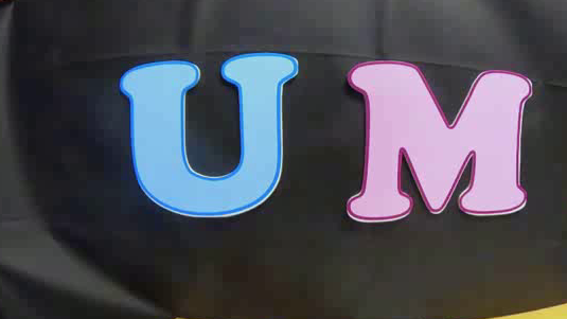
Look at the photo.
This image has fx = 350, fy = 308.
Question: Taking point [538, 33] as the reference, how far behind it is point [95, 252] in depth? In centimetres, please. Tell me briefly.
Answer: 20.6cm, approximately.

Question: Taking point [517, 12] as the reference, how far behind it is point [105, 189] in depth? In centimetres, please. Tell me briefly.
Answer: 17.4cm, approximately.

Question: Taking point [474, 110] as the reference, how far behind it is point [346, 240] in depth? In centimetres, please. Tell me briefly.
Answer: 8.2cm, approximately.

Question: Looking at this photo, what's the depth of point [399, 188]? In centimetres, please. Tell me briefly.
Answer: About 54.9cm from the camera.

Question: how far is point [538, 33] from point [105, 189] in real life
In centimetres, please. Tell me briefly.
Answer: 93.0cm or so.

Question: In the actual world, point [95, 252] is how far from point [346, 240]? In centimetres, please. Tell me briefly.
Answer: Roughly 56.6cm.

Question: How far are point [474, 110] and point [399, 188] from each other? In centimetres, please. Tell me briefly.
Answer: I get 20.3cm.

